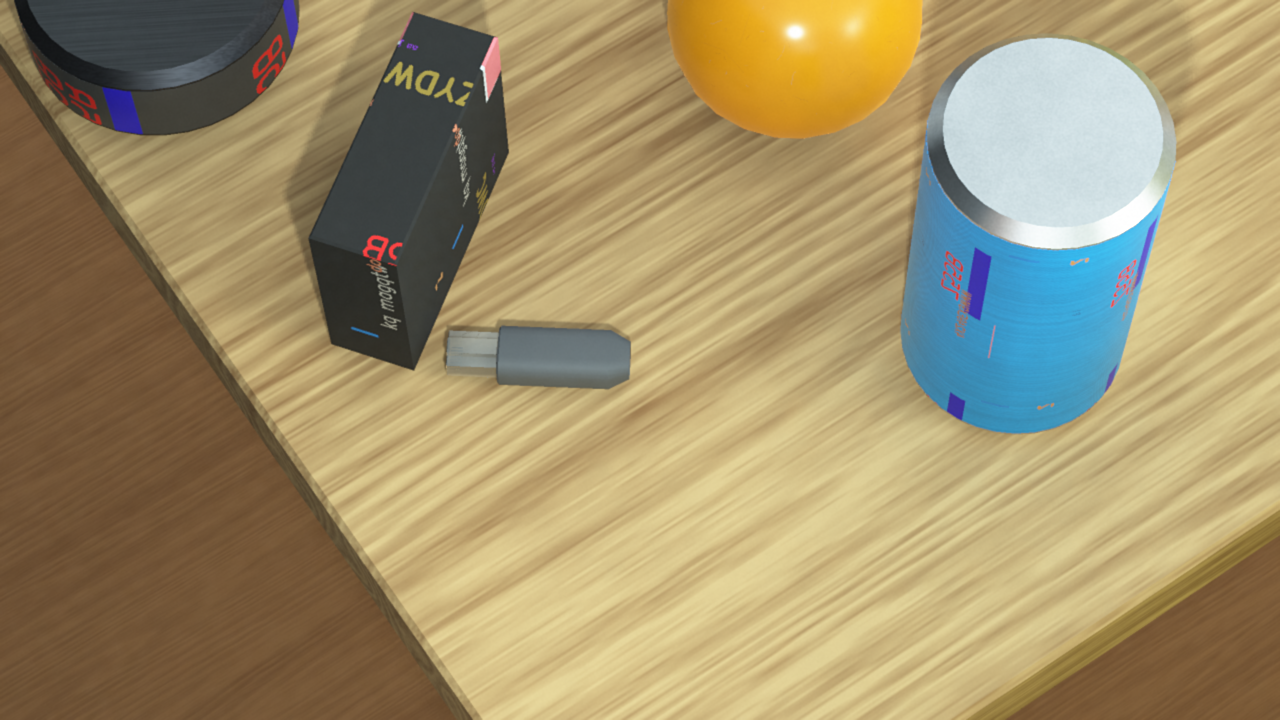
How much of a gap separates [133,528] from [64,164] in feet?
0.82

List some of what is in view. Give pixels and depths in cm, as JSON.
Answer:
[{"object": "can", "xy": [1033, 230], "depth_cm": 83.3}]

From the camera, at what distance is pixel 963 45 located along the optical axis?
1.00 meters

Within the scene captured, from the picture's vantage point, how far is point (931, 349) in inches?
36.08

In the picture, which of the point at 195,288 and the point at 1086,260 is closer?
the point at 1086,260

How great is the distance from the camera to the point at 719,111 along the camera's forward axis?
96.1 cm

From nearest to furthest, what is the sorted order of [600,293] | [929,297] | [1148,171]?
[1148,171] → [929,297] → [600,293]

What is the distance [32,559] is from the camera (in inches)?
72.67

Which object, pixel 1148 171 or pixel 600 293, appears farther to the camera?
pixel 600 293

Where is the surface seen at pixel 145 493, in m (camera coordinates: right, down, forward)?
(-0.288, 0.078, 1.864)

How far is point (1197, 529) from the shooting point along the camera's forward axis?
92.7 centimetres

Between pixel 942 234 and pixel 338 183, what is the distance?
0.17 meters

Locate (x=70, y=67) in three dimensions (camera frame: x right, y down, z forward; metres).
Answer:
(-0.171, -0.088, 0.963)

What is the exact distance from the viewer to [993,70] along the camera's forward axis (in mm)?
854

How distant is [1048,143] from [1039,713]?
99.3 cm

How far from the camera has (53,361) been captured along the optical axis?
1903 millimetres

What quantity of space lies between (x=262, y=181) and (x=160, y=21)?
0.189 feet

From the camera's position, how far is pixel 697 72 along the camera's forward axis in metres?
0.95
